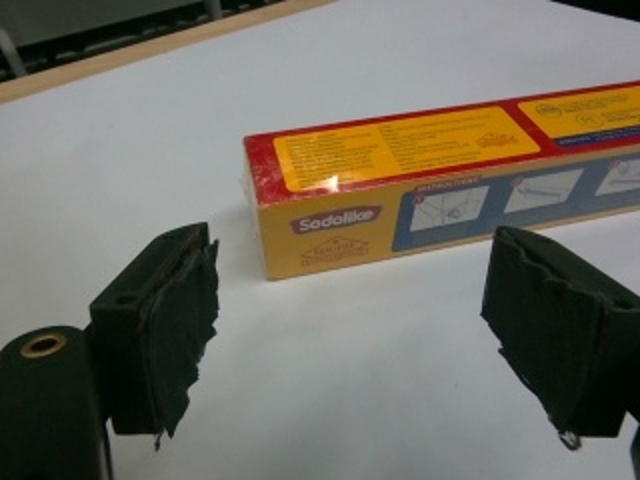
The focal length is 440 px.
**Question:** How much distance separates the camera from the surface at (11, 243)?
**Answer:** Estimated at 24.2 cm.

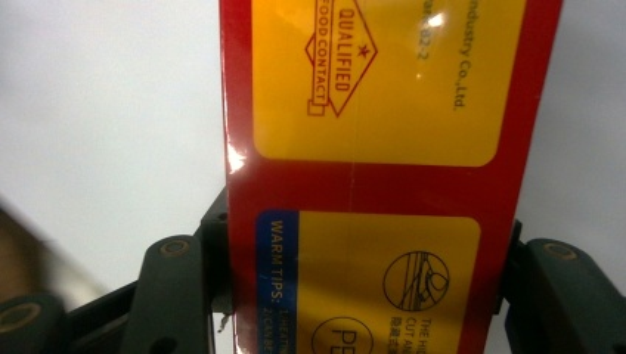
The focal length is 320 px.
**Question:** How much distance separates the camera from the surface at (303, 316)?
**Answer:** Estimated at 7.5 cm.

